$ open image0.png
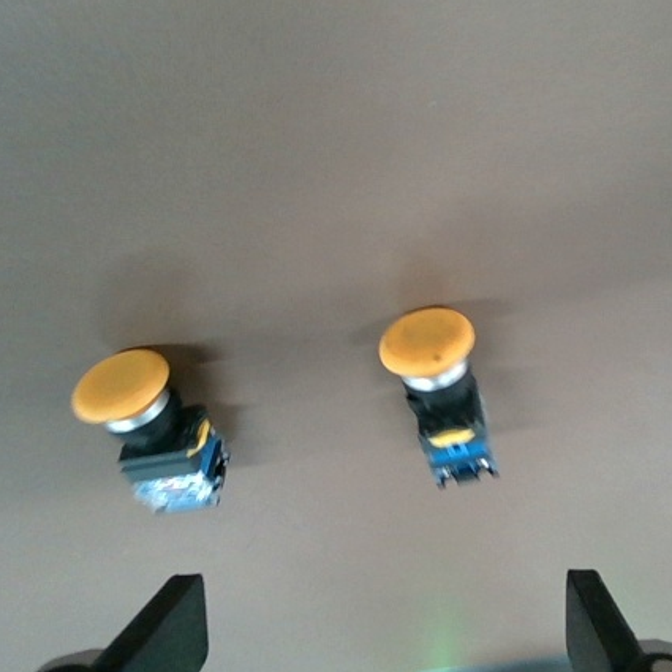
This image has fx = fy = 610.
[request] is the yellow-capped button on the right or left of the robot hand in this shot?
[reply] left
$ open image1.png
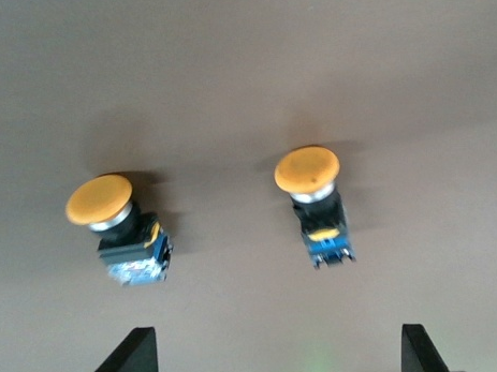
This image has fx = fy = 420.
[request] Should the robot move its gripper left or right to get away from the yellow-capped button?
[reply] right
